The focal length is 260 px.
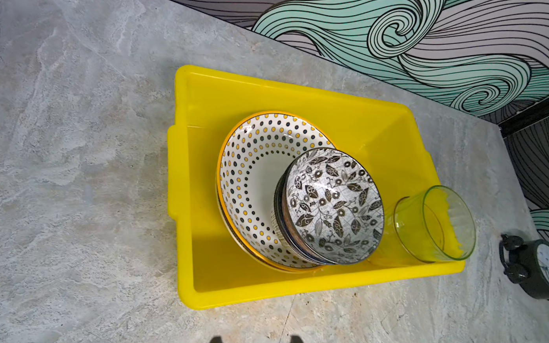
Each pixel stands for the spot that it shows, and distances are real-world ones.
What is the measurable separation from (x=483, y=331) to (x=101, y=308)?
58.3cm

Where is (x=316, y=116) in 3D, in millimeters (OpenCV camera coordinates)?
(60, -74, 408)

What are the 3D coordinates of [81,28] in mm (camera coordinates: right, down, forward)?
(-280, -192, 381)

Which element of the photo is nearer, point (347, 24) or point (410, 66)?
point (347, 24)

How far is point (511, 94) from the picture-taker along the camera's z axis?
73.3cm

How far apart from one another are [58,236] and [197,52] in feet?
1.071

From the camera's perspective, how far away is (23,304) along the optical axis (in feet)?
0.755

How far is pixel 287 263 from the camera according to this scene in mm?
301

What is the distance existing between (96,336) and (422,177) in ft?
1.491

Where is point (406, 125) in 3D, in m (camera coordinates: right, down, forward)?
(0.206, -0.064, 0.439)

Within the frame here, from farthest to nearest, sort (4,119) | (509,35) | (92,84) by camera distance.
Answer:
(509,35)
(92,84)
(4,119)

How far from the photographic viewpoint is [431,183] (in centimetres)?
39.8

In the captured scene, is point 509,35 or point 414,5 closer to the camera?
point 414,5

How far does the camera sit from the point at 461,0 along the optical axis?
0.539 metres

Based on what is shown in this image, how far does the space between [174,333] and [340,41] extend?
22.87 inches

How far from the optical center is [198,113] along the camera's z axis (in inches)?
14.08

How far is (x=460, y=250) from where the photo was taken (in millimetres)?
346

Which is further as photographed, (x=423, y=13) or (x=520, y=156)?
(x=520, y=156)

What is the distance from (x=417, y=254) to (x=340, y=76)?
37.9 centimetres

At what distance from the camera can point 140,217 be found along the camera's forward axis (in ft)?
1.008

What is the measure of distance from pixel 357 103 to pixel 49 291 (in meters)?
0.435

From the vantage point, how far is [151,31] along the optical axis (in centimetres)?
43.0

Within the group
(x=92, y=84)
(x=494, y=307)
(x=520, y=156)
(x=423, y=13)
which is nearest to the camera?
(x=92, y=84)
